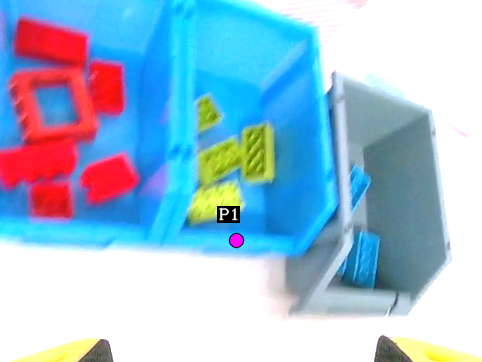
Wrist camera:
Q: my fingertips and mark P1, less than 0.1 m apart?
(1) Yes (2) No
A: 2
